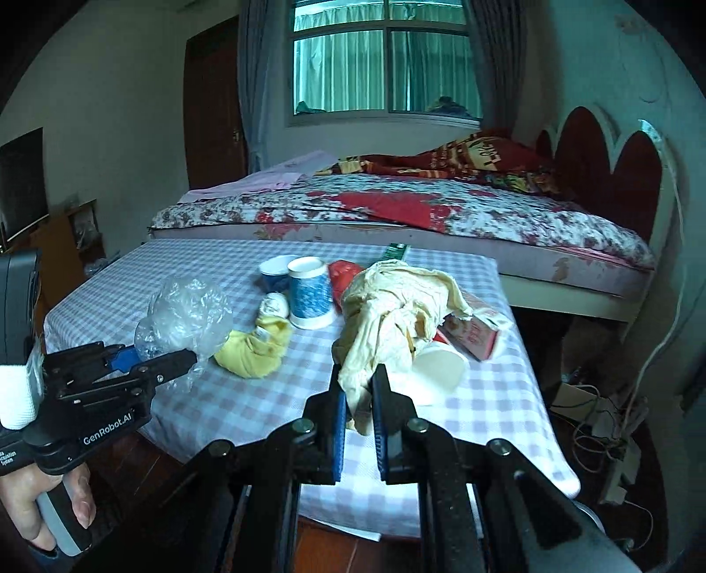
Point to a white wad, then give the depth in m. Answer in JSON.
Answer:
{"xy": [274, 305], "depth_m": 0.353}

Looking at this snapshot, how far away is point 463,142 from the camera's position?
57.26 inches

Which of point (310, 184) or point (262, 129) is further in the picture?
point (262, 129)

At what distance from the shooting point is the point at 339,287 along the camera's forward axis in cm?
38.2

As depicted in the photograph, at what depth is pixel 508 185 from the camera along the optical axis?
113.7cm

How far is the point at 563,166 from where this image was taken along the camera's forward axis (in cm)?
108.1

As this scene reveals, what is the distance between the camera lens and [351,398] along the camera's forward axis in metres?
0.11

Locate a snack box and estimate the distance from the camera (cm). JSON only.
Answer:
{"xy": [478, 330], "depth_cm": 29.6}

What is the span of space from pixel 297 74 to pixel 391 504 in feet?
8.65

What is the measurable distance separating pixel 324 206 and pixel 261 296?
0.36m

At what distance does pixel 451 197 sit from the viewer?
0.77m

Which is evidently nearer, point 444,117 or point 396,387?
point 396,387

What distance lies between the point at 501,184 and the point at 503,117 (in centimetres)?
84.8

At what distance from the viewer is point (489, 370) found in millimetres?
288

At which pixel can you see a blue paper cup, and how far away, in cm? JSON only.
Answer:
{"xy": [309, 293], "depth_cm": 35.2}

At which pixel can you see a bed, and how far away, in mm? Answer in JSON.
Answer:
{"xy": [441, 215], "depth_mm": 649}

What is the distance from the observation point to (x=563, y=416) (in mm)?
620

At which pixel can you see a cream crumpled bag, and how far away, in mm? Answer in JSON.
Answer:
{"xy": [392, 317], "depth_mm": 130}

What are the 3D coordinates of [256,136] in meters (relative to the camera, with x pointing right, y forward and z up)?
(-0.823, 1.815, 1.379)

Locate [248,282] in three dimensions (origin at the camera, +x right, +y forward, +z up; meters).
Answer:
(-0.211, 0.503, 0.042)

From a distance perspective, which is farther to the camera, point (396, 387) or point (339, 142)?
point (339, 142)

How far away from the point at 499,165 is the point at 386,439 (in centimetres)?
149.3

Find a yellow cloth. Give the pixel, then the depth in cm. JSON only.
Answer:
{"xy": [256, 347], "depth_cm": 28.2}
